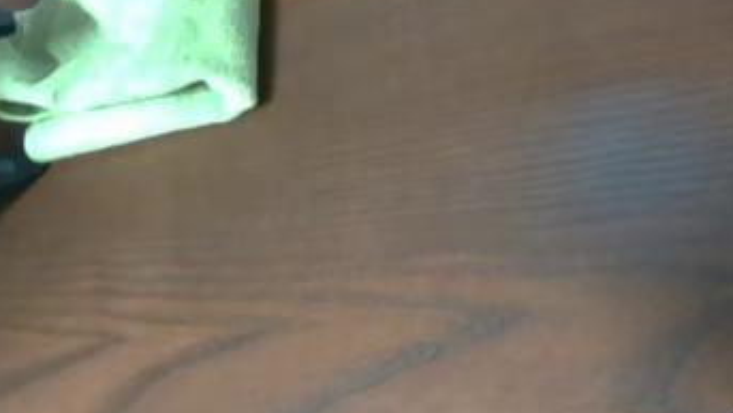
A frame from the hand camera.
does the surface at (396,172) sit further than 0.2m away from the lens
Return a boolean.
true
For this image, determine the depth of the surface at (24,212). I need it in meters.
Its depth is about 0.395m.
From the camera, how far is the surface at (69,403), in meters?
It's roughly 0.333m from the lens.
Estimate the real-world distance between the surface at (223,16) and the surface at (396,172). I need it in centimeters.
About 12.1cm, straight-line.
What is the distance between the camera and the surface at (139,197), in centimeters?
Roughly 36.5cm.
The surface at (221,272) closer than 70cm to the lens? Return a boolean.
true
